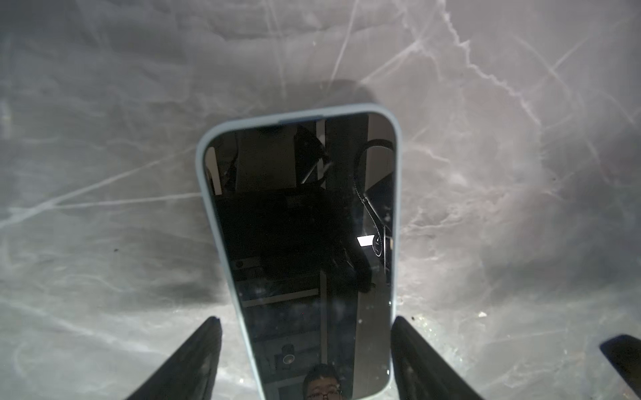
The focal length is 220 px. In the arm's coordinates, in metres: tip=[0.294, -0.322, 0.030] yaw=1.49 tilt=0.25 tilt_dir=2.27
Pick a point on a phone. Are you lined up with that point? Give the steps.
Phone: at (299, 175)
Going straight down, the gripper lands at: (300, 305)
Error right in the picture ~ 0.000 m
Error up in the picture ~ 0.059 m
Picture right, in the arm's axes = (cos(yaw), sin(yaw)) = (cos(1.49), sin(1.49)) = (0.081, 0.997)
Picture up, in the arm's axes = (-sin(yaw), cos(yaw)) = (-0.997, 0.081)
Move = error right * picture right + error up * picture up = 0.000 * (0.081, 0.997) + 0.059 * (-0.997, 0.081) = (-0.059, 0.005) m
Target = tip + move = (0.294, -0.322) + (-0.059, 0.005) = (0.235, -0.317) m
Distance to move = sqrt((-0.059)**2 + 0.005**2) = 0.059 m
Lined up (within 0.02 m)? 0.059 >= 0.02, so no
